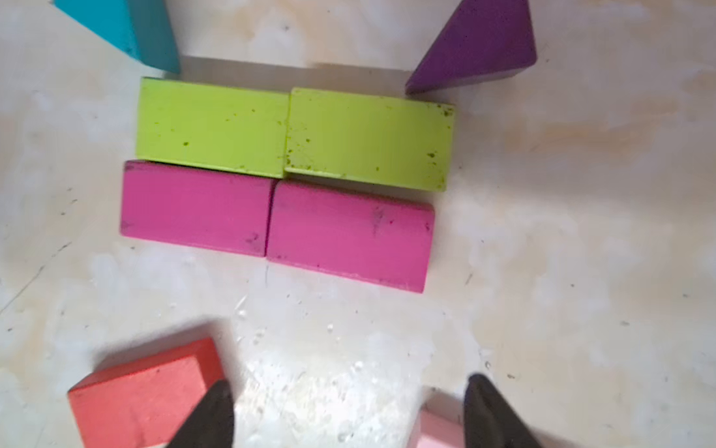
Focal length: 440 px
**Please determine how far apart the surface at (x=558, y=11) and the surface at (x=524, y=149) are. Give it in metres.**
Around 0.048 metres.

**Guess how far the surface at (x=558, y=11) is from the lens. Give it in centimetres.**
Around 15.4 centimetres.

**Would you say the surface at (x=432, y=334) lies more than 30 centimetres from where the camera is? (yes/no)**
No.

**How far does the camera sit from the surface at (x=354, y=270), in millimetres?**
Around 164 millimetres.

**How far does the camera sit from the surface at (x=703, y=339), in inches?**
Around 6.7 inches.

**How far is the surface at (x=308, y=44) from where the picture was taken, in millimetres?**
Around 165 millimetres.

